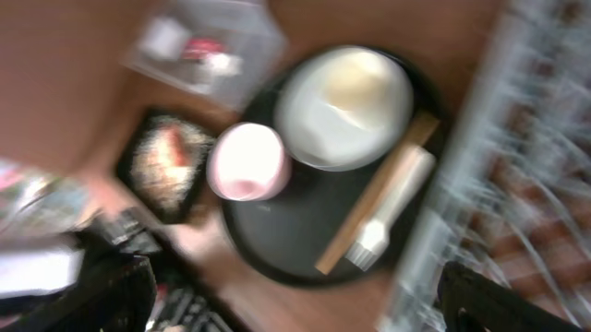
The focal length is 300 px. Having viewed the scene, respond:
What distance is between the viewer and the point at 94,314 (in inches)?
2.67

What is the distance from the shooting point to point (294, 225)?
1.400ft

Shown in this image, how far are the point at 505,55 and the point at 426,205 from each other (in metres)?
0.17

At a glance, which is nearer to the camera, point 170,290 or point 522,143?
point 522,143

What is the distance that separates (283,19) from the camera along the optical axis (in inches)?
23.11

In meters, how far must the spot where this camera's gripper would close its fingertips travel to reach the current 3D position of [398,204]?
0.29

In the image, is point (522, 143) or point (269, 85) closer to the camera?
point (522, 143)

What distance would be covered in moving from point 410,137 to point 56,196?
945 mm

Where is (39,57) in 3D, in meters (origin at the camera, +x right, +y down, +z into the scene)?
(-0.583, -0.248, 0.682)

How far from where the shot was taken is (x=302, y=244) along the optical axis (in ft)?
1.35

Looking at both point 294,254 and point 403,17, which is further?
point 403,17

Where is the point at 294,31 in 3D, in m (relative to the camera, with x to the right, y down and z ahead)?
(0.002, -0.251, 0.560)

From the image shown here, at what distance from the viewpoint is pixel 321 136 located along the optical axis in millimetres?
448

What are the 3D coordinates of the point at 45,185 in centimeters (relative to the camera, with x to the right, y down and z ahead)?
(-69.9, 5.8, 83.8)

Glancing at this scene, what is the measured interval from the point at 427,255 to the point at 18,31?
883 mm

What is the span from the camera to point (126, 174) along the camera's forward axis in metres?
0.69

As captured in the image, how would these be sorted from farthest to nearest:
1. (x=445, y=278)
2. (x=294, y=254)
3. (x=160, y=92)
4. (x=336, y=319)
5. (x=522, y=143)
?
1. (x=160, y=92)
2. (x=294, y=254)
3. (x=336, y=319)
4. (x=522, y=143)
5. (x=445, y=278)

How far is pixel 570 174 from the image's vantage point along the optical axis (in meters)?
0.28

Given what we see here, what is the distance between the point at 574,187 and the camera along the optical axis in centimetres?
27.5

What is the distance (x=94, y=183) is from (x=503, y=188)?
862mm

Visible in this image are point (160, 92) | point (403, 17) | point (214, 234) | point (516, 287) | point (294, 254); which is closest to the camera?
point (516, 287)

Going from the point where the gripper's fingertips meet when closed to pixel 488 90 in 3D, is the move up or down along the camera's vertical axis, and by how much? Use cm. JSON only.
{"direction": "up", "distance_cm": 10.0}

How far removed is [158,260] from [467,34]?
575mm

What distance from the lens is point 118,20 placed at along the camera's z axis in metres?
0.74

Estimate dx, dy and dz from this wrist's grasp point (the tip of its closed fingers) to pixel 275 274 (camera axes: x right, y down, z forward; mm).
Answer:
(-23, 114, 314)

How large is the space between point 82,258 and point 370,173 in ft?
1.28

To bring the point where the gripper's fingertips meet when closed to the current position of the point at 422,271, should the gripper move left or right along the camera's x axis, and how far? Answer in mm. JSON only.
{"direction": "right", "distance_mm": 108}
